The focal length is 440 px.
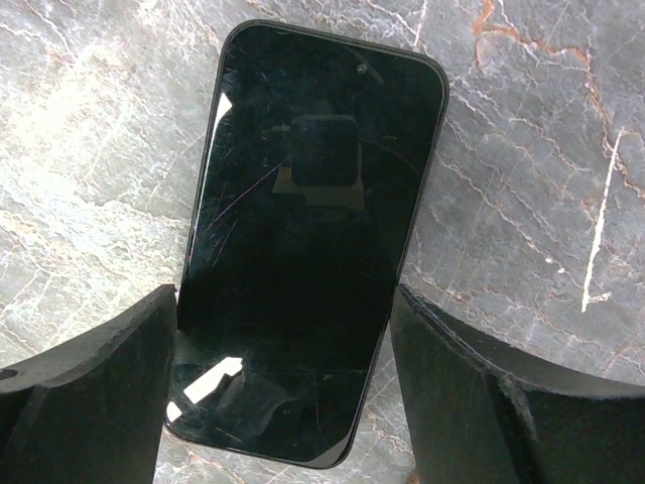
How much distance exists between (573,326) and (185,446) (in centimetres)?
16.6

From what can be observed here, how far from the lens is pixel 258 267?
14.6 centimetres

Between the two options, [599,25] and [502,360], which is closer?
[502,360]

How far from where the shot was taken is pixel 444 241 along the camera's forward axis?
0.536 feet

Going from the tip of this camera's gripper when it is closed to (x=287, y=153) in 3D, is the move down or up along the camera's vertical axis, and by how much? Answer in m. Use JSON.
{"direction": "up", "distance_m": 0.045}

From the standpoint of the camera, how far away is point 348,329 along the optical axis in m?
0.153

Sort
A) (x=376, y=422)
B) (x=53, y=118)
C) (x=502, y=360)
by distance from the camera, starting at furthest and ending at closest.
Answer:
(x=376, y=422) → (x=53, y=118) → (x=502, y=360)

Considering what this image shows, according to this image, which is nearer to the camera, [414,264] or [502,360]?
[502,360]

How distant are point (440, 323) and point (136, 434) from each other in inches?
2.87

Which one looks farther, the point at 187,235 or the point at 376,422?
the point at 376,422

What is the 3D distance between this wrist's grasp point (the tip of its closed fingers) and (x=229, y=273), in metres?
0.020

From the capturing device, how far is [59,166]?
0.467 ft

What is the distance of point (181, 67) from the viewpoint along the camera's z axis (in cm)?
13.7

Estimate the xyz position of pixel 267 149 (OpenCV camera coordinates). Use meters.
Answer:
(-0.018, -0.029, 0.137)

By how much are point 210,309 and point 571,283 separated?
137 millimetres

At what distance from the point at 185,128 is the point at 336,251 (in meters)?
0.065

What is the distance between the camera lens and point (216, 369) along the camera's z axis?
0.151m

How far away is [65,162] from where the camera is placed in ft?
0.466

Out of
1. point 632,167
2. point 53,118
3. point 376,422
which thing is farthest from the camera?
point 376,422

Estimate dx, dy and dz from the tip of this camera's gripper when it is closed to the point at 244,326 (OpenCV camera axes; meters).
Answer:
(-0.014, 0.012, 0.001)

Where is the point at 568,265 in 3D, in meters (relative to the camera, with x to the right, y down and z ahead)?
(0.093, 0.009, 0.171)

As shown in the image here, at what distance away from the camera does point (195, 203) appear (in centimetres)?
14.4

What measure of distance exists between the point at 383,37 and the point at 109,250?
0.119 m

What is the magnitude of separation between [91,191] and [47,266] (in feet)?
0.113

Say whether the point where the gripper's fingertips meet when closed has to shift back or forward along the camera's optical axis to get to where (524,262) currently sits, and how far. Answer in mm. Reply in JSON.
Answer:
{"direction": "forward", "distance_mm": 20}

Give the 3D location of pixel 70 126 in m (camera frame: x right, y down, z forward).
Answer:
(-0.084, -0.038, 0.139)

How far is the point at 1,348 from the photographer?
160 mm
